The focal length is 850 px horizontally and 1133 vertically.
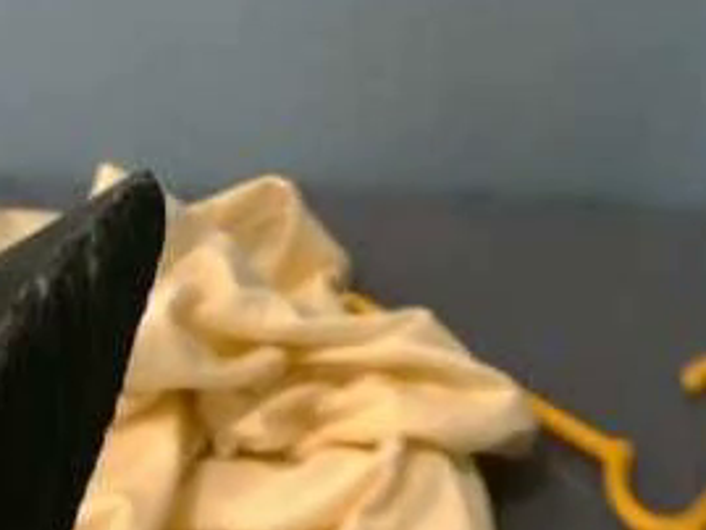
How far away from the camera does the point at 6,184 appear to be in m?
0.801

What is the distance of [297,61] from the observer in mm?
684

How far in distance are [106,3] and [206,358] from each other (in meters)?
0.383

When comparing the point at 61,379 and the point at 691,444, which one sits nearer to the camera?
the point at 61,379

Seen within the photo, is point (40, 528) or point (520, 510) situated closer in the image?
point (40, 528)

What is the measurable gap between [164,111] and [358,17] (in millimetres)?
196

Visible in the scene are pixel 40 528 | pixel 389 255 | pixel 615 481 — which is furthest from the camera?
pixel 389 255

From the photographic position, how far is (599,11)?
0.586 metres

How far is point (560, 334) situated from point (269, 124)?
11.74 inches

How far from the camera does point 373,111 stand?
67.9 centimetres

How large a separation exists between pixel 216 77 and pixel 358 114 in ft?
0.403

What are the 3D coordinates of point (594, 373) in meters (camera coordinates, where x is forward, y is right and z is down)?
(0.506, 0.146, 0.049)

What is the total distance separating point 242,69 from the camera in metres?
0.704

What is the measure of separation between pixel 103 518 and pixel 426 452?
147 mm

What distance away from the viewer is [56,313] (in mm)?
96

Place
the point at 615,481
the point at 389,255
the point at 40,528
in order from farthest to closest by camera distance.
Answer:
the point at 389,255 → the point at 615,481 → the point at 40,528

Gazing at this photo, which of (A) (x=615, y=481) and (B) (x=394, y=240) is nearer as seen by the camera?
(A) (x=615, y=481)

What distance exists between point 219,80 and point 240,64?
24 millimetres

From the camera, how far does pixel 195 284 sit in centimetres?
43.8

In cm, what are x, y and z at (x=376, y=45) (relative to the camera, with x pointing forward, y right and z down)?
(65.4, 2.0, -12.7)

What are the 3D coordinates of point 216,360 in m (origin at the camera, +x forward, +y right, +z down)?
(0.426, -0.065, 0.034)

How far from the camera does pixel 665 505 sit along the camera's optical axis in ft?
1.440

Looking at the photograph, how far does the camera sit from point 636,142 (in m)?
0.614
